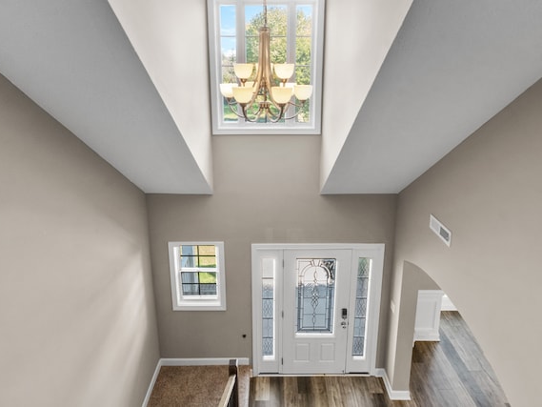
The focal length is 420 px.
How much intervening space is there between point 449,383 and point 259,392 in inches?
103

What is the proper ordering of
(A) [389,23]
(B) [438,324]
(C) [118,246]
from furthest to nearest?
(B) [438,324] > (C) [118,246] > (A) [389,23]

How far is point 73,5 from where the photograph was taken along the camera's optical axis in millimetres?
1760

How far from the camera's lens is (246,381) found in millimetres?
5505

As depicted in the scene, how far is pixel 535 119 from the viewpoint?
2.68m

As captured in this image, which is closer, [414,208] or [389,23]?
[389,23]

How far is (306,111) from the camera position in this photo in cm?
490

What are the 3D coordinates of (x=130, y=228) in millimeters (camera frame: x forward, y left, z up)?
(4620, 1557, -275)

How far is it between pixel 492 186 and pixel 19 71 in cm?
323

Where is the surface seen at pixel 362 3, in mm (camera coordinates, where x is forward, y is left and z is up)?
(2916, -631, 1382)

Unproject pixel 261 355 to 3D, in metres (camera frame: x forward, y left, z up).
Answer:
(5.87, 0.14, -2.12)

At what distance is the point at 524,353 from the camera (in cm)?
288

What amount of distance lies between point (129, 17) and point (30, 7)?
0.43 m

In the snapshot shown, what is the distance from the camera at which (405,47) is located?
2.22 meters

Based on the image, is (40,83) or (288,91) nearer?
(40,83)

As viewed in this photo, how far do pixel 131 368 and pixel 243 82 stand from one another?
3429 mm

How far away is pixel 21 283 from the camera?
2.69 m

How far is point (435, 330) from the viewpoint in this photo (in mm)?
6783

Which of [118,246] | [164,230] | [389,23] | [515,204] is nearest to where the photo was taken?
[389,23]

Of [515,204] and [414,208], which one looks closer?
[515,204]

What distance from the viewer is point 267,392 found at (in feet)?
18.4

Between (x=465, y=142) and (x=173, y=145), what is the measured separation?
7.87 feet

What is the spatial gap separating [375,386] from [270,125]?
3776mm
